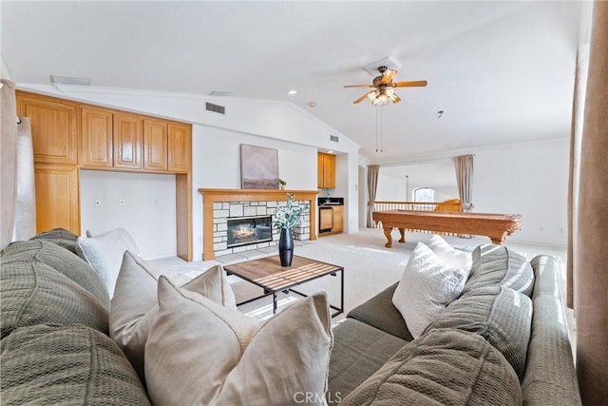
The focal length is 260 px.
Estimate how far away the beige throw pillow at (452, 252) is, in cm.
173.0
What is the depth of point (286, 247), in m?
2.576
